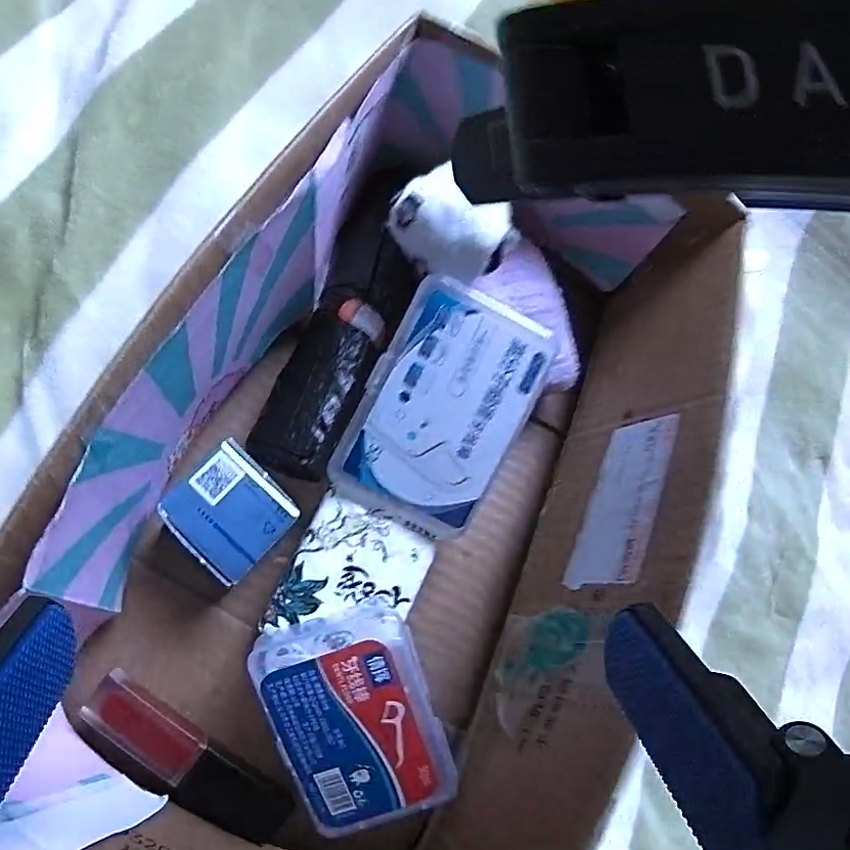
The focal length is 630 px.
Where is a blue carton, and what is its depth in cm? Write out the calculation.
Location: (224, 517)
Edges: (184, 553), (268, 474)
Size in the image = √((268 − 184)² + (553 − 474)²) = 115 px
Physical size ≈ 3.9 cm
Depth = focal length × physical size ÷ size in the image = 630 × 3.9 ÷ 115 = 21.4 cm
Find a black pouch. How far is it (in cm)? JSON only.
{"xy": [326, 394], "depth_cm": 23.4}
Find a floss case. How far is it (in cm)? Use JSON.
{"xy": [352, 731], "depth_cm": 18.8}
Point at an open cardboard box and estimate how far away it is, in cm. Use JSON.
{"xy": [608, 455], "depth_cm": 22.9}
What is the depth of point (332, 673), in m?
0.19
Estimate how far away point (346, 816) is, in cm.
18.8
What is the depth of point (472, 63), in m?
0.22
